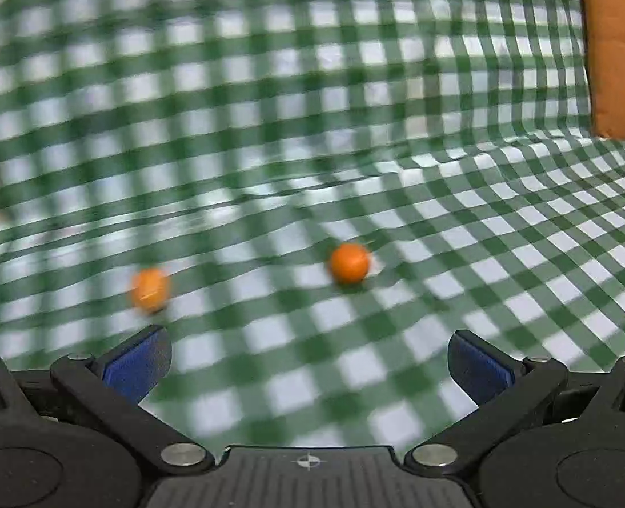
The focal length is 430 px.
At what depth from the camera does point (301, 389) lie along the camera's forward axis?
0.312 metres

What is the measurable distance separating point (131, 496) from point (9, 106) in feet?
1.759

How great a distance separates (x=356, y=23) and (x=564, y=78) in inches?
16.85

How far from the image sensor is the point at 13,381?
0.235ft

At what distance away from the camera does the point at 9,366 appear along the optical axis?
12.19 inches

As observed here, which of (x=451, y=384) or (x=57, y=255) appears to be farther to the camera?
(x=57, y=255)

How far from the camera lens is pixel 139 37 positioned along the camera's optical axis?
433mm

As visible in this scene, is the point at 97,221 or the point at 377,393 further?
the point at 97,221

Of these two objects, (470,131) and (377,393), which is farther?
(470,131)

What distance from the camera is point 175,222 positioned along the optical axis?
0.459m

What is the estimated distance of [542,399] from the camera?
7.1cm

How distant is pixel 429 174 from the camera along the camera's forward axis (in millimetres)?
535

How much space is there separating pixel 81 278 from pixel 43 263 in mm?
58

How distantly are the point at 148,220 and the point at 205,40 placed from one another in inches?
8.93

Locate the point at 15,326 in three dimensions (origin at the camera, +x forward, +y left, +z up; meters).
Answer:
(0.349, 0.295, -0.076)

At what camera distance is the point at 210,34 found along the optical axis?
0.459 meters

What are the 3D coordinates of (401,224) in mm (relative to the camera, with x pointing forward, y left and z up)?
(477, -100, 33)

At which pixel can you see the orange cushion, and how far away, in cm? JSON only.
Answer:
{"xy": [623, 36], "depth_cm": 58.0}
